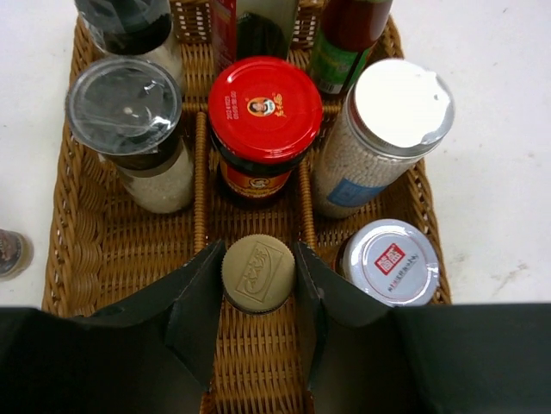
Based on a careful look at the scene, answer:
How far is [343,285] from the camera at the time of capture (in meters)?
0.092

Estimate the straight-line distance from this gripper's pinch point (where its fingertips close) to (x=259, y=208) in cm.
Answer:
15.4

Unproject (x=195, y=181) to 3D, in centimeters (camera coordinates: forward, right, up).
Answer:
(28.3, -6.2, 2.5)

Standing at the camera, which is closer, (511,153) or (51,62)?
(51,62)

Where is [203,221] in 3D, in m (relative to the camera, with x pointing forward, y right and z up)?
(0.253, -0.049, -0.007)

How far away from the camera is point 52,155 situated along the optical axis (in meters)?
0.316

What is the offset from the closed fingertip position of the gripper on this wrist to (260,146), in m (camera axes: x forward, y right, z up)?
(0.036, 0.000, 0.053)

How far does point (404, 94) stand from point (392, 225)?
0.083 meters

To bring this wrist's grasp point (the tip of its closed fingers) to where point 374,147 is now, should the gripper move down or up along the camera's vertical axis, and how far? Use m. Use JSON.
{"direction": "up", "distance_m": 0.052}

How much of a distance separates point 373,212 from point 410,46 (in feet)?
0.728

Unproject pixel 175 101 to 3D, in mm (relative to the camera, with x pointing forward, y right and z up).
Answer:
(193, -54, 64)

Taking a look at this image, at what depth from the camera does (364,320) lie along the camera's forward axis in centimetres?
3.9

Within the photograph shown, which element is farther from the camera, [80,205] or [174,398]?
[80,205]

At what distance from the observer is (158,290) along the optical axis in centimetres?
8.9

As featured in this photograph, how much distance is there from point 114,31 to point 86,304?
0.659 feet

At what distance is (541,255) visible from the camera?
343 mm

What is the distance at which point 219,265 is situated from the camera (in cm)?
12.4

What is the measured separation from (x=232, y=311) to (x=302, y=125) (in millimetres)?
172

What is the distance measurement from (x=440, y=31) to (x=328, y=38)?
227 millimetres

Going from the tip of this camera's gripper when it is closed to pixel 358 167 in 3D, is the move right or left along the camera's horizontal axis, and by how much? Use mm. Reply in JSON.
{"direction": "right", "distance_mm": 62}

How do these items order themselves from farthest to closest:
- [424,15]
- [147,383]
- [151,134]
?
[424,15] > [151,134] > [147,383]

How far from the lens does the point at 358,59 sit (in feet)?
0.938

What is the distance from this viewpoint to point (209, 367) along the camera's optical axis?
0.106 m

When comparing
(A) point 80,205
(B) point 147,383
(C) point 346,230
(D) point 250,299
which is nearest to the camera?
(B) point 147,383

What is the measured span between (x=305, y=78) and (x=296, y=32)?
0.185 metres

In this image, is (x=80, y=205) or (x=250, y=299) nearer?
(x=250, y=299)

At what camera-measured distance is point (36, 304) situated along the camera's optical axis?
28.0 cm
